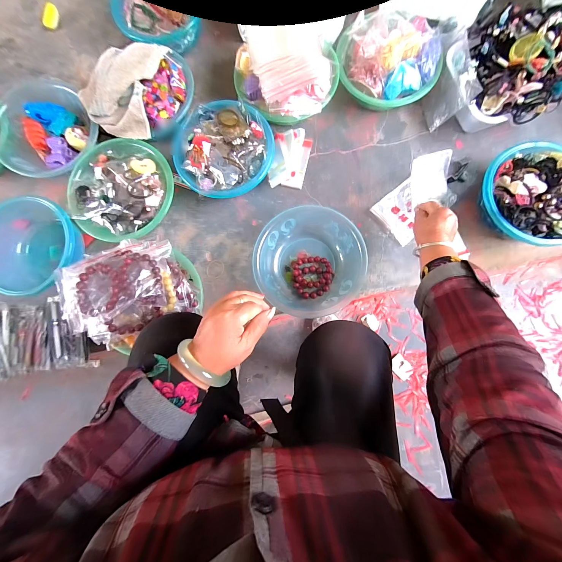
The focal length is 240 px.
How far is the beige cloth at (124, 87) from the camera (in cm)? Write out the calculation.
Edge pixels: (136, 42), (117, 136)
True span ≈ 21.5 cm
Span in the image = sqrt((136 - 117)^2 + (136 - 42)^2) = 96 px
Distance from the camera = focal length * true span / span in the image = 240 * 21.5 / 96 = 53.8 cm
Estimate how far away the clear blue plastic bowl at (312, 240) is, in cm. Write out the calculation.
Edge pixels: (252, 261), (368, 261)
True span ≈ 26.2 cm
Span in the image = 368 - 252 = 116 px
Distance from the camera = focal length * true span / span in the image = 240 * 26.2 / 116 = 54.2 cm
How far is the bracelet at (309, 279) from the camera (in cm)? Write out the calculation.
Edge pixels: (304, 253), (304, 299)
True span ≈ 10.7 cm
Span in the image = 299 - 253 = 46 px
Distance from the camera = focal length * true span / span in the image = 240 * 10.7 / 46 = 55.8 cm
